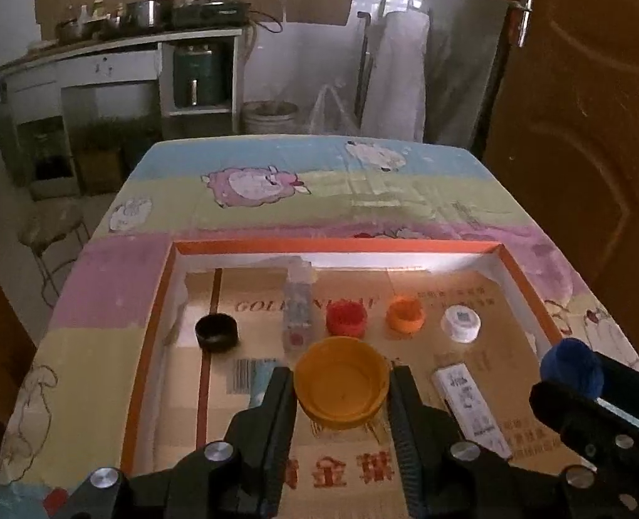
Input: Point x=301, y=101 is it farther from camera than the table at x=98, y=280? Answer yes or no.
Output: yes
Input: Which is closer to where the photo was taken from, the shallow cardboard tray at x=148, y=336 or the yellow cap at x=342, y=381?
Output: yellow cap
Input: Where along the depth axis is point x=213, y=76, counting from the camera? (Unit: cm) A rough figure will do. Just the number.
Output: 150
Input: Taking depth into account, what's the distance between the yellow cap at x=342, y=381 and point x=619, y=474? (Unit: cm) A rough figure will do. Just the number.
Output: 9
